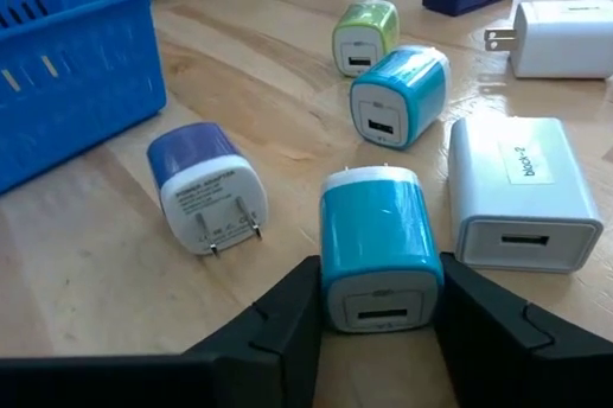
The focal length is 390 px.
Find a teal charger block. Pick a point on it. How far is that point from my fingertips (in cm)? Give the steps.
Where the fingertips would meet: pixel (386, 277), depth ≈ 10.9 cm
Teal charger block: pixel (376, 242), depth ≈ 8.9 cm
Forward = object depth - fingertip depth = 8.9 - 10.9 = -2.0 cm
Right of the fingertips ≈ -0.4 cm
Down from the fingertips ≈ -1.1 cm
Total distance = √(forward² + right² + down²) = √((-2.0)² + (-0.4)² + (-1.1)²) = 2.3 cm
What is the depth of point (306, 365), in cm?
7.9
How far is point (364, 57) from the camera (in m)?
0.201
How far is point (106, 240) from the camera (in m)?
0.138
